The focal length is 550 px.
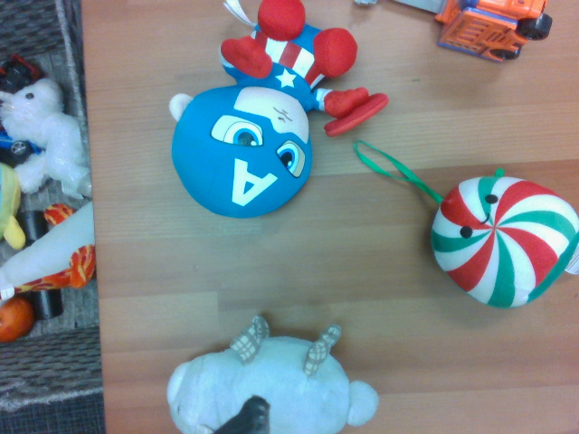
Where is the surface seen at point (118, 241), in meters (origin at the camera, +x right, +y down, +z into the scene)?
(-0.134, 0.023, 0.428)

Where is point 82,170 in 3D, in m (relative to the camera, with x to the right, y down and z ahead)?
(-0.304, -0.061, 0.807)

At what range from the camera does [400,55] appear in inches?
16.87

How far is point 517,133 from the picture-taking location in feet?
1.40

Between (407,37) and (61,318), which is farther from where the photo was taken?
(61,318)

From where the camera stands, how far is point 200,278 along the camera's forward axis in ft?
1.39

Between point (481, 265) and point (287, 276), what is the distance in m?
0.14

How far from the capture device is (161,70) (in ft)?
1.42

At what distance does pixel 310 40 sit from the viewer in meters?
0.38

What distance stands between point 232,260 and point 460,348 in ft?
0.61

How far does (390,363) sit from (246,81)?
0.773ft

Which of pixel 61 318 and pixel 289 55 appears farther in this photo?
pixel 61 318

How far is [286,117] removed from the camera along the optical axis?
36.0 centimetres

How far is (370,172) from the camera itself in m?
0.43

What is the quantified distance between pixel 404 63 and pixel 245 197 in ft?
0.56

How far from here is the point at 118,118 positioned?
1.415 ft

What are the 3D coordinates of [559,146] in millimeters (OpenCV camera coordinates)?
(206, -50, 425)

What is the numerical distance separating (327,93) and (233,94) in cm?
7.3

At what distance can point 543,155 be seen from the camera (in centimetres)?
42.5

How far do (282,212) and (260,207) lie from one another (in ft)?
0.18

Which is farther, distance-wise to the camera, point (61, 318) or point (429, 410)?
point (61, 318)
